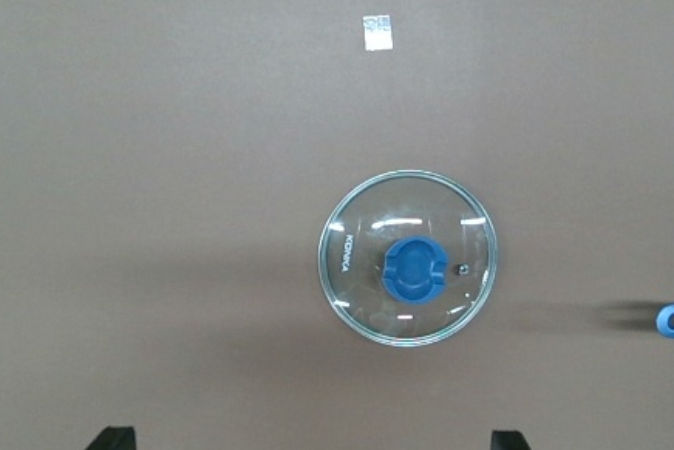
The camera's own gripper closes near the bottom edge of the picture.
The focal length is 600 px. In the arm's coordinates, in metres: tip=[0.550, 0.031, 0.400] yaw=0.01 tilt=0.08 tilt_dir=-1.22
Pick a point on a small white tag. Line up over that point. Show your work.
Small white tag: at (377, 31)
Where the gripper would land: (331, 209)
Error right in the picture ~ 0.047 m
Error up in the picture ~ 0.163 m
Picture right, in the arm's axes = (cos(yaw), sin(yaw)) = (cos(0.01), sin(0.01)) = (1.000, 0.010)
Picture up, in the arm's axes = (-sin(yaw), cos(yaw)) = (-0.010, 1.000)
Move = error right * picture right + error up * picture up = 0.047 * (1.000, 0.010) + 0.163 * (-0.010, 1.000) = (0.045, 0.163) m
Goal = tip + move = (0.550, 0.031) + (0.045, 0.163) = (0.595, 0.194) m
Length of the move = sqrt(0.045**2 + 0.163**2) = 0.169 m
Lined up already (within 0.02 m)? 0.169 >= 0.02, so no
